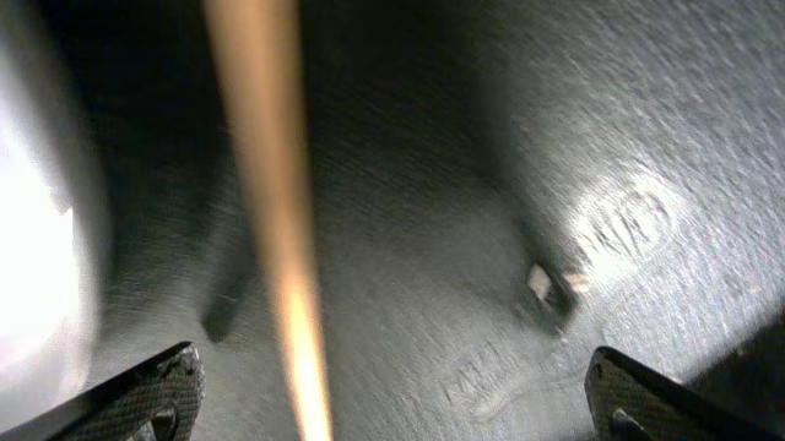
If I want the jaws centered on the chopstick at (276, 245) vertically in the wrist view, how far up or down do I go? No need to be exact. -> up: 0.03 m
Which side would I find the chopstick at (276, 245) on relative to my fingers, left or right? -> left
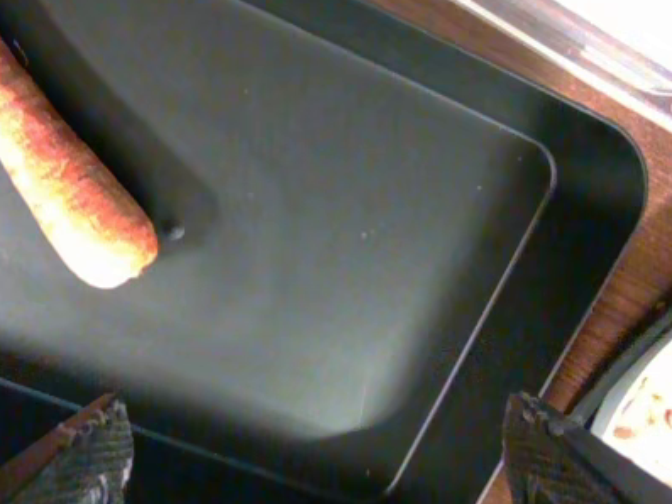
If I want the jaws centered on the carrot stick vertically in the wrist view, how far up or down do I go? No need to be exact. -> up: 0.02 m
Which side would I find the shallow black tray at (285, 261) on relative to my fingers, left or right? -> left
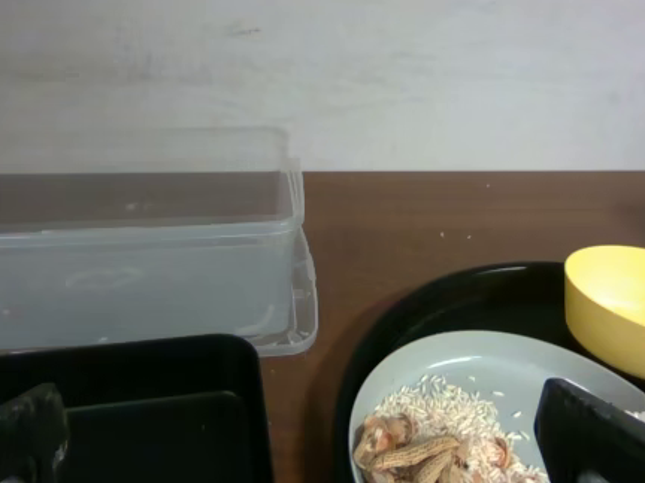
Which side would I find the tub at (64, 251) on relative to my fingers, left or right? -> left
